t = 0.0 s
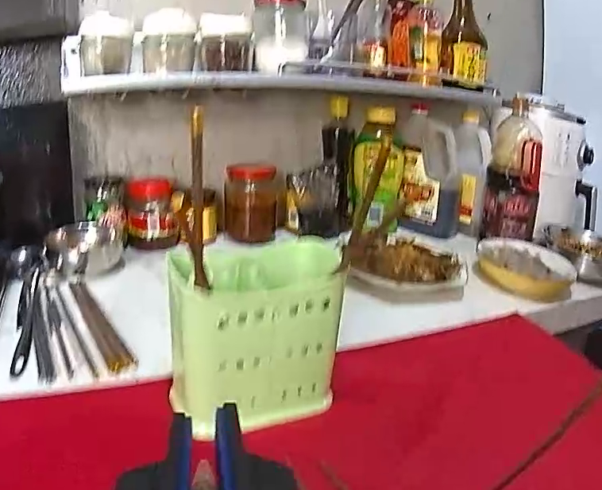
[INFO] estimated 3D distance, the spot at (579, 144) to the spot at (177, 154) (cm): 82.5
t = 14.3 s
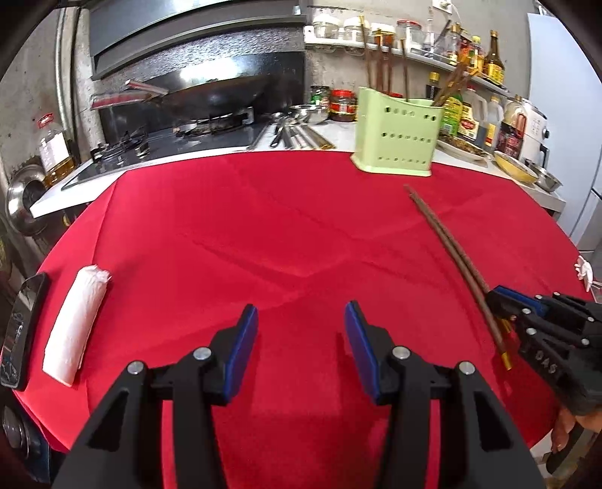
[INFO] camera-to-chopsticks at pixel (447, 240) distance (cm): 21.9
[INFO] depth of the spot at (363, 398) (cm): 11.7
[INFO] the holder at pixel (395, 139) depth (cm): 31.1
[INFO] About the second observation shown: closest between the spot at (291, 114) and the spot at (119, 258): spot at (119, 258)
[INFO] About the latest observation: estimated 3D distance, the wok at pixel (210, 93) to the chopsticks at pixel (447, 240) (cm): 54.1
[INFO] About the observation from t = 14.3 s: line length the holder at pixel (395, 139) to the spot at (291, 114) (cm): 43.0
